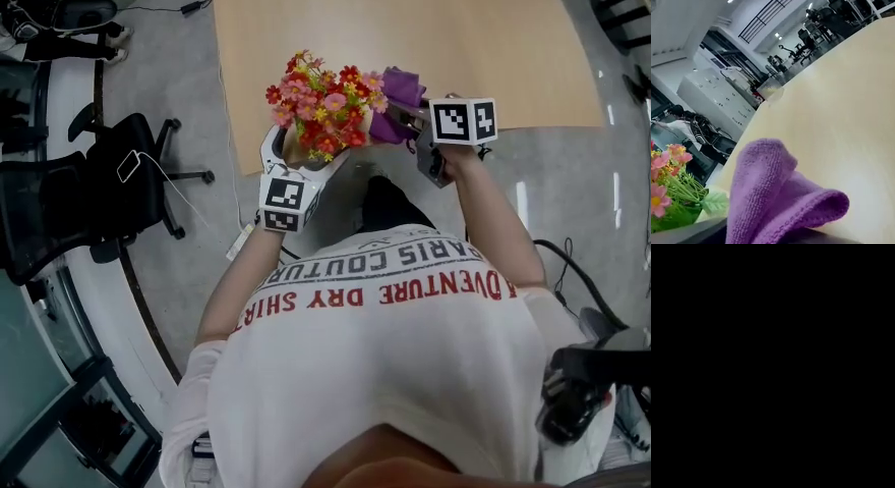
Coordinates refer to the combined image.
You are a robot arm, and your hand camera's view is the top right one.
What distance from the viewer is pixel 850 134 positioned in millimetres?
209

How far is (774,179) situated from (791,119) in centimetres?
35.9

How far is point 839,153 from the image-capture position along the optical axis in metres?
0.195

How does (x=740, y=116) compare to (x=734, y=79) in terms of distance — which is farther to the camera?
(x=734, y=79)

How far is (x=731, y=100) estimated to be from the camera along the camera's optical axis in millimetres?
2501

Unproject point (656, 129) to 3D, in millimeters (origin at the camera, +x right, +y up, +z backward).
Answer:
(-2112, -13, -1752)

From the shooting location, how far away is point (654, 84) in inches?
79.66

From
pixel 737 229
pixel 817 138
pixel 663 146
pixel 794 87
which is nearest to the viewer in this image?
pixel 737 229

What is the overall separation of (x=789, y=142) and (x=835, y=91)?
0.646 ft

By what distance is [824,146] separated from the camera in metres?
0.232

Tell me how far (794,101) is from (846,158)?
38.5 centimetres

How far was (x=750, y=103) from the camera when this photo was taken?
10.441 feet

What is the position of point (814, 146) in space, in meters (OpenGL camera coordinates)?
(0.084, -0.045, -0.250)

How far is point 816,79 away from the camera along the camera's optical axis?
22.14 inches

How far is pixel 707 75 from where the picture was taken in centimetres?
238.6

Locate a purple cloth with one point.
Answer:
(766,212)

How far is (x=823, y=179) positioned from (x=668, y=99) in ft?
9.996

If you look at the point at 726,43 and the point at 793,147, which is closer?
the point at 793,147
